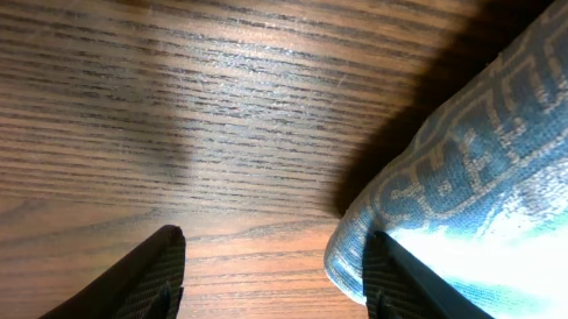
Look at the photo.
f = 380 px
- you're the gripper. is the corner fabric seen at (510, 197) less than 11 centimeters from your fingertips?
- yes
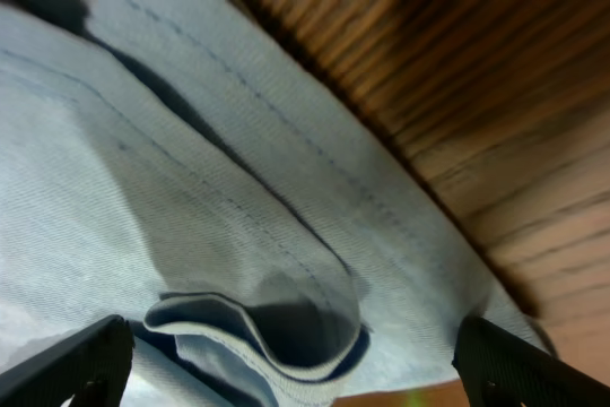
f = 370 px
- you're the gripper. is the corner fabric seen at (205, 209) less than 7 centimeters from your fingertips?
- yes
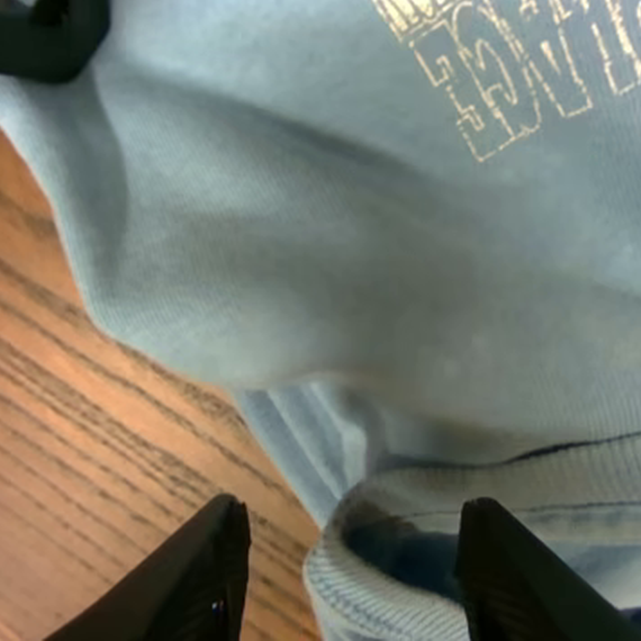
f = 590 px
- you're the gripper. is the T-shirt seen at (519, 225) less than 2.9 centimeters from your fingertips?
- no
